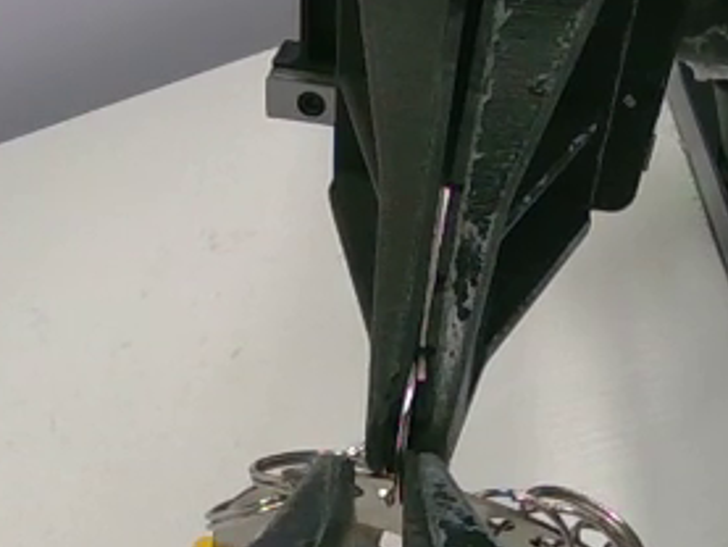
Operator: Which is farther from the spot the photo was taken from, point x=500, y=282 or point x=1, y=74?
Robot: point x=1, y=74
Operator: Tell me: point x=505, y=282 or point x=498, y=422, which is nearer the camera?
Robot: point x=505, y=282
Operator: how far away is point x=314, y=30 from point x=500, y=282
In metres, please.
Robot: around 0.067 m
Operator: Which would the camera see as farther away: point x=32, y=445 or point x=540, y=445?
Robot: point x=32, y=445
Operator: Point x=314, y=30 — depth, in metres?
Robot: around 0.212 m
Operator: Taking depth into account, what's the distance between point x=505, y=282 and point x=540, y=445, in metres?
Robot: around 0.254 m
